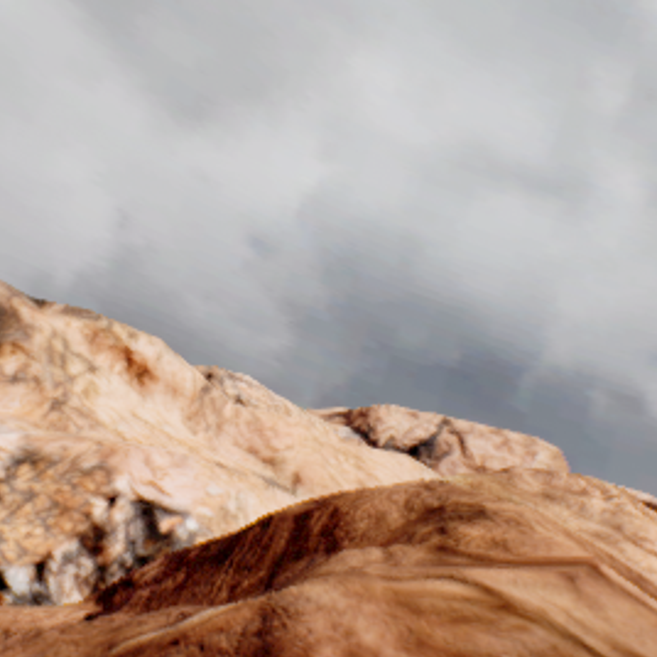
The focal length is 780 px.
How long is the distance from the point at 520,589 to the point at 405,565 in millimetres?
1747

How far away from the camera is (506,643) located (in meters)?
6.84

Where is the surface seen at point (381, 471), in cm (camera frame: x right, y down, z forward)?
(256, 764, 4384)

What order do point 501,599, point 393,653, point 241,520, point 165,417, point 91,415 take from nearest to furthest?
point 393,653
point 501,599
point 241,520
point 91,415
point 165,417

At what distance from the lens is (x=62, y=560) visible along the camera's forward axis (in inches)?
913

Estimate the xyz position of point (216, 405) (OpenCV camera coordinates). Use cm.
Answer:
(-647, 425, 4398)

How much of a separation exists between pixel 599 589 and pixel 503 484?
8.34 m

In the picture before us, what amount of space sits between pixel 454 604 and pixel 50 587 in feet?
60.3

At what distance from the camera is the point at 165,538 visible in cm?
2501

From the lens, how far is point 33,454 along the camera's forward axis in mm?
26051

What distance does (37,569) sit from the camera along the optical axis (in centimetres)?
2268

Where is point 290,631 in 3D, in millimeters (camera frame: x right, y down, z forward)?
(-361, 2476, 6731)

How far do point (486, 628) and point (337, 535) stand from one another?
439 centimetres

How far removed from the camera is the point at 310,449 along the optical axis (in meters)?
43.0

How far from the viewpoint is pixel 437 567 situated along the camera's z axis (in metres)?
8.77

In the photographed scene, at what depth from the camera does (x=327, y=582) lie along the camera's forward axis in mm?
7885

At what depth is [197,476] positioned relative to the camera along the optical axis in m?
28.3

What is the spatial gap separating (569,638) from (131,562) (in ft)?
65.1

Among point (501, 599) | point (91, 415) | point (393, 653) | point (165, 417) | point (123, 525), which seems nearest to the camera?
point (393, 653)

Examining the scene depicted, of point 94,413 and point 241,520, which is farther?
point 94,413

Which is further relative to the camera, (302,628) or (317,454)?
(317,454)

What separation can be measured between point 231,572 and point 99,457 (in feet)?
51.6
